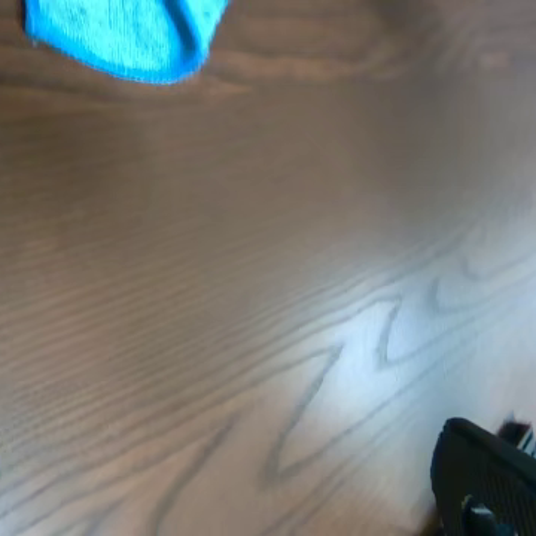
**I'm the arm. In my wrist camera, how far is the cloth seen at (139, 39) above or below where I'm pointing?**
Up 69 mm

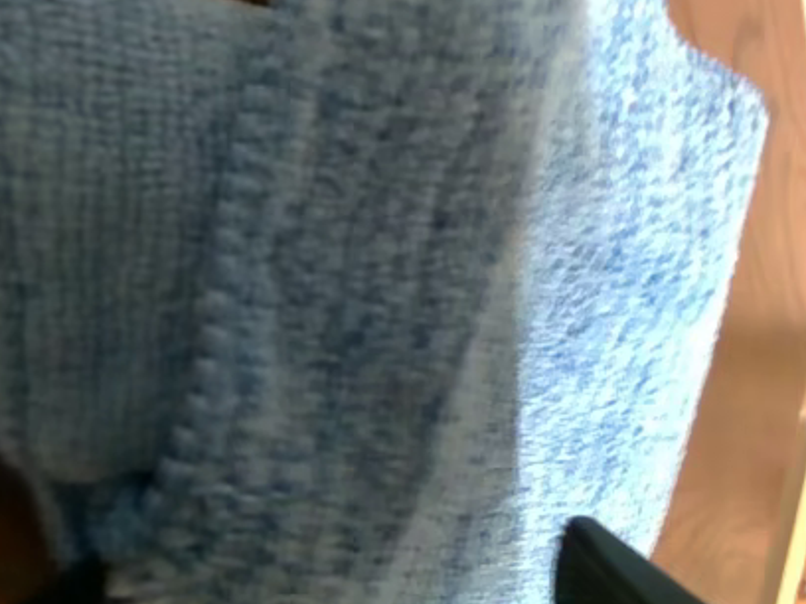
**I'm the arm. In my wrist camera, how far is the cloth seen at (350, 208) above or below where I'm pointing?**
Up 50 mm

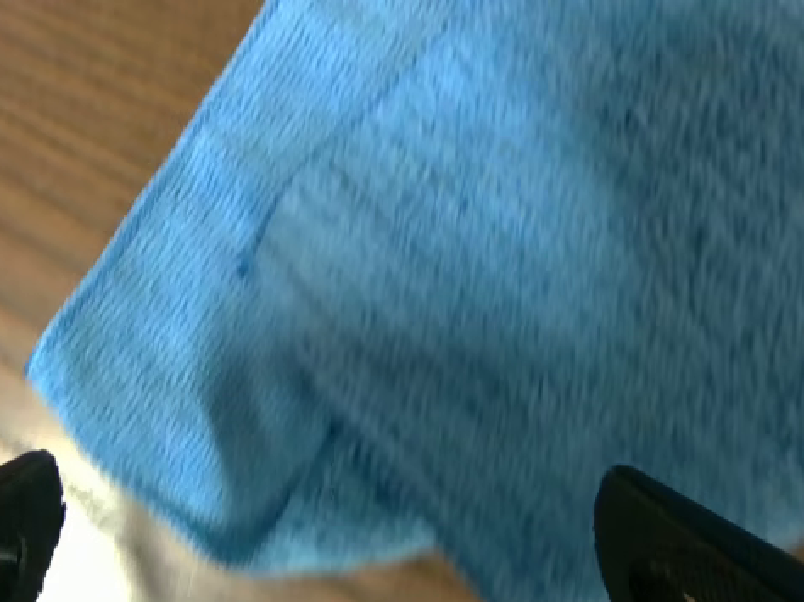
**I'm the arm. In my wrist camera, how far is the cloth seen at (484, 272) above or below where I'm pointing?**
Up 23 mm

